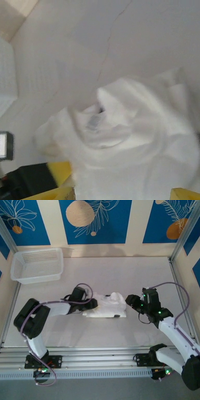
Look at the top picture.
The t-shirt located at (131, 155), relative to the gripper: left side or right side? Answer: right
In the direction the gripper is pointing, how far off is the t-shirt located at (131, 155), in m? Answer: about 0.117 m
